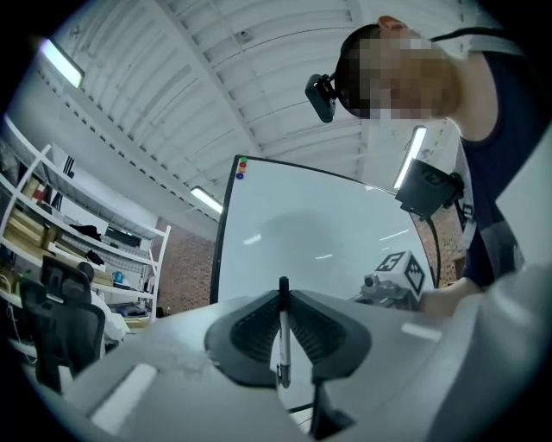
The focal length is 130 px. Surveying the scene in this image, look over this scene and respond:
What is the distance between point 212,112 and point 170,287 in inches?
182.91

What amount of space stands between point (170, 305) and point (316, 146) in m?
5.362

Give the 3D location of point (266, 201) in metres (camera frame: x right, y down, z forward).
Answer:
(-0.048, -0.079, 0.445)

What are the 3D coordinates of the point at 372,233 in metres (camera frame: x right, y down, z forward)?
(0.411, 0.041, 0.510)

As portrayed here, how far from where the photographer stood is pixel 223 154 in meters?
1.620

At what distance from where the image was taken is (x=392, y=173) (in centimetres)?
193.5

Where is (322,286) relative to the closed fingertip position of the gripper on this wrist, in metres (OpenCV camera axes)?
(0.116, 0.130, 0.244)

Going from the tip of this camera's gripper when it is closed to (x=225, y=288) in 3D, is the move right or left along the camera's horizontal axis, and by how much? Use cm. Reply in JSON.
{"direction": "left", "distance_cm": 14.4}

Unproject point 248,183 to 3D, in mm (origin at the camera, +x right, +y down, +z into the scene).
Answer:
(-116, -152, 465)

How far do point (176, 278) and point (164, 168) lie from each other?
3.275 meters

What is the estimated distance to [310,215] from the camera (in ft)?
1.526

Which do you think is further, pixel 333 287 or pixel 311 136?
pixel 311 136

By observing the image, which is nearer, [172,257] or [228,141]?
[228,141]

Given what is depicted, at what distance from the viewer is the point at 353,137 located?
147.2cm

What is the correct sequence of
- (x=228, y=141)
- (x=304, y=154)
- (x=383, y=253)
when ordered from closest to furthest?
1. (x=383, y=253)
2. (x=228, y=141)
3. (x=304, y=154)

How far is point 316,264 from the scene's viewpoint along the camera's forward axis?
38.2cm

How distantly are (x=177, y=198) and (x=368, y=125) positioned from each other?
341.3cm

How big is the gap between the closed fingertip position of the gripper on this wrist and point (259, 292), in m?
0.242

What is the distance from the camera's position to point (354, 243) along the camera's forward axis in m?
0.457

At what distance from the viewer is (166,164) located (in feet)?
5.172

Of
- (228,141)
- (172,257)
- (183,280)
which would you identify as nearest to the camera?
(228,141)

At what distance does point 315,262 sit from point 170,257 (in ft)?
16.719

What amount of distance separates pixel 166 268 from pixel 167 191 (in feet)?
9.994

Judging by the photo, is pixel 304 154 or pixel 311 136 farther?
pixel 304 154

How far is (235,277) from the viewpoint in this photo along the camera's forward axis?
1.022 feet

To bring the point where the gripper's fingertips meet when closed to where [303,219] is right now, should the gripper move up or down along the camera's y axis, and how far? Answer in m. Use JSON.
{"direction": "up", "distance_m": 0.069}

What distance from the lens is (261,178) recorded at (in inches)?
19.33
